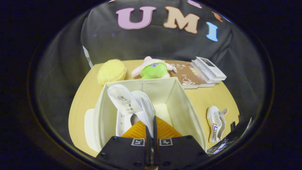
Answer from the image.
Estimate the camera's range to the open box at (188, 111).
About 160 millimeters.
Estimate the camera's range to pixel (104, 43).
About 473 millimeters.
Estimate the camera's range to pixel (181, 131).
About 181 millimeters.
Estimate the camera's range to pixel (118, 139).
About 61 millimeters.
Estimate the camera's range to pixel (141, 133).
About 88 millimeters.
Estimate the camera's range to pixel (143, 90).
About 222 millimeters.
